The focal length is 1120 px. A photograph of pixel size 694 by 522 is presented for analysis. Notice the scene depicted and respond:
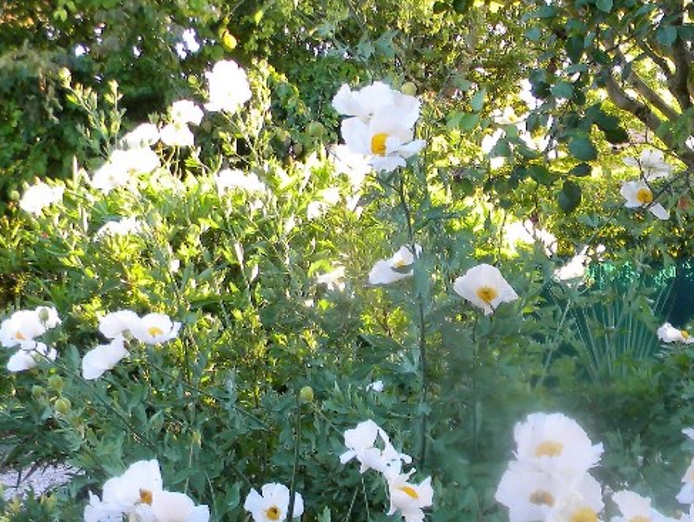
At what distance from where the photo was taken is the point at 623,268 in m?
3.08

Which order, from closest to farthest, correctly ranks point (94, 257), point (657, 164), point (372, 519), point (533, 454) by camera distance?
1. point (533, 454)
2. point (372, 519)
3. point (657, 164)
4. point (94, 257)

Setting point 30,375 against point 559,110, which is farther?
point 30,375

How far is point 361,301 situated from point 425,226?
1.56 ft

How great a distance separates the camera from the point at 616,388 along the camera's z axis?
90.5 inches

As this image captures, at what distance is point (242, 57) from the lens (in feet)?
35.1

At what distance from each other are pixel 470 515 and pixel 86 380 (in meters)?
1.02

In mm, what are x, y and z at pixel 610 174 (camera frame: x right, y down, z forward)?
(1322, -432, 5583)

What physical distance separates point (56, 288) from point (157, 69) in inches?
266

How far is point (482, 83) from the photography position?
282 inches

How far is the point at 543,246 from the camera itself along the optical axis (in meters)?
2.74

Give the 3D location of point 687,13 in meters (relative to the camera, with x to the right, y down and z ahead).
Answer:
(0.66, -0.48, 2.17)

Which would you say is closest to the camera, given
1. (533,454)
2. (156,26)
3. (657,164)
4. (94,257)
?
(533,454)

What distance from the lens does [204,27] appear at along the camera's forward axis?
10149 mm

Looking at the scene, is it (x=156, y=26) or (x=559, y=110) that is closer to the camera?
(x=559, y=110)

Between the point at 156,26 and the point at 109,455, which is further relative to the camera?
the point at 156,26

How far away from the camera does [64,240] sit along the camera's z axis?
3.19 meters

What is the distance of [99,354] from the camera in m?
2.37

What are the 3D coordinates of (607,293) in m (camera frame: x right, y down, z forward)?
(0.61, 0.07, 2.59)

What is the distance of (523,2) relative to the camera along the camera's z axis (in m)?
3.57

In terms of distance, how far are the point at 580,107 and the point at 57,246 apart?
1752mm

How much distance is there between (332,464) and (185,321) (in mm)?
584

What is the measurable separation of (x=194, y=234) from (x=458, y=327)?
110 centimetres
